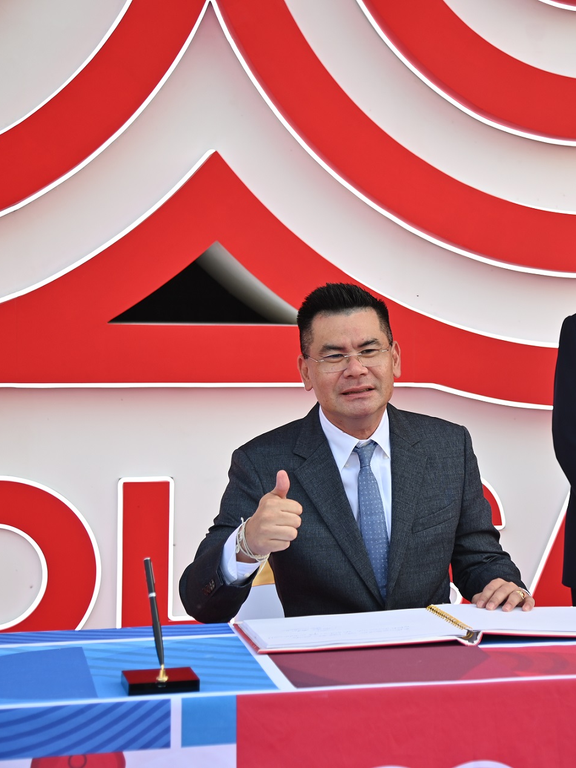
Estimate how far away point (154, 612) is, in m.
2.602
